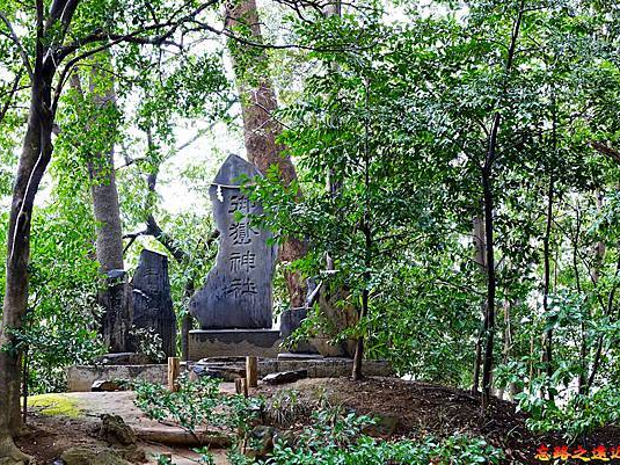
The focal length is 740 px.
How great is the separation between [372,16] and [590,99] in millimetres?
1986

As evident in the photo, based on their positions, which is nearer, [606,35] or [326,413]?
[326,413]

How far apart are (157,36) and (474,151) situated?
2.82m

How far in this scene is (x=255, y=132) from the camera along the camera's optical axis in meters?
12.4

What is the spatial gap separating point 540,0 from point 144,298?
20.0 ft

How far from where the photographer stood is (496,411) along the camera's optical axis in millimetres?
6722

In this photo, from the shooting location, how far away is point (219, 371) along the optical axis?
312 inches

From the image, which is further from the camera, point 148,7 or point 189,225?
point 189,225

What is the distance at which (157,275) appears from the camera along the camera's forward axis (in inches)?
385

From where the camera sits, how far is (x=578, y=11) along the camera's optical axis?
25.8 feet

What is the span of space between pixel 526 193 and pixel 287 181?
583 cm

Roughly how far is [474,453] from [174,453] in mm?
2815

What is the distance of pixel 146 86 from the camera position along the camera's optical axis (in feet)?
22.2

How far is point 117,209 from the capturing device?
1159 centimetres

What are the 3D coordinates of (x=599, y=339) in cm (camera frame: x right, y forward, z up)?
(199, 514, -73)

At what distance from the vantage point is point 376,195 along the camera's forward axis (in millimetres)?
6282

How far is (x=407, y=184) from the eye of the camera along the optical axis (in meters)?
6.58

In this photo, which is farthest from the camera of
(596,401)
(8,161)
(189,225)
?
(189,225)

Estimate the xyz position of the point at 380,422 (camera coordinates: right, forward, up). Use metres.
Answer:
(0.59, 6.18, -1.58)

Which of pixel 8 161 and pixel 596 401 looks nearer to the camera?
pixel 596 401

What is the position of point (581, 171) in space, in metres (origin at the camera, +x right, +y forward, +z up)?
(2.32, 6.39, 0.53)

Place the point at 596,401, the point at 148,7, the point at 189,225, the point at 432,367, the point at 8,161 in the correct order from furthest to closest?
the point at 189,225 > the point at 8,161 > the point at 432,367 > the point at 148,7 > the point at 596,401

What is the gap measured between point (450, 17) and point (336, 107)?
123 cm
